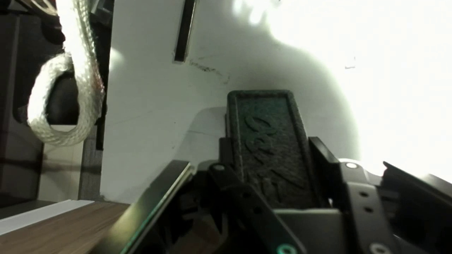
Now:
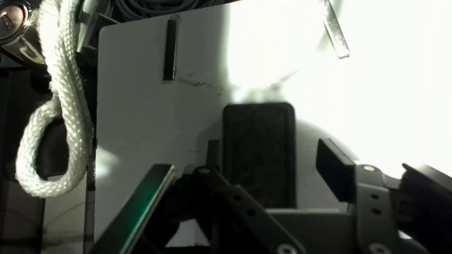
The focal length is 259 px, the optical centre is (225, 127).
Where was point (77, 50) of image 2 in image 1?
[92, 11]
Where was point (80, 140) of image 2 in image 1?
[90, 101]
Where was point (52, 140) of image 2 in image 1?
[62, 92]
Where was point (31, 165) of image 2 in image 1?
[42, 113]
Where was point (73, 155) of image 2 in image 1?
[83, 113]
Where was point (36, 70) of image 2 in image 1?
[48, 20]
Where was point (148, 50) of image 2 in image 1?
[162, 26]
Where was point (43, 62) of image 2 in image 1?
[55, 14]
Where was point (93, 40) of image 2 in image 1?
[108, 3]
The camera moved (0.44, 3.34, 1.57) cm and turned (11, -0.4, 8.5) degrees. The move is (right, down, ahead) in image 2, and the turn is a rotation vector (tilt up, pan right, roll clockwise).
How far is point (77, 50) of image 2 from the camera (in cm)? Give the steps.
Same point in image 1: (92, 11)
Lens distortion: small
Corrected for the turn = (92, 11) rotated by (-11, 0.4, -8.5) degrees = (90, 86)
Shift in y = 86 − 50 = 36 px
Pixels from centre = 86 − 127 = -41 px
Depth = (focal length × move down − pixels from centre × move ahead) / shift = (259 × 3.34 − (-41) × 1.57) / 36 = (865.06 − (-64.37)) / 36 = 929.43 / 36 = 25.8 cm
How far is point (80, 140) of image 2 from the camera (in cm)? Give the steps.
Same point in image 1: (90, 101)
Lens distortion: small
Corrected for the turn = (90, 101) rotated by (-11, 0.4, -8.5) degrees = (93, 171)
Shift in y = 171 − 140 = 31 px
Pixels from centre = 171 − 127 = 44 px
Depth = (focal length × move down − pixels from centre × move ahead) / shift = (259 × 3.34 − 44 × 1.57) / 31 = (865.06 − 69.08) / 31 = 795.98 / 31 = 25.7 cm
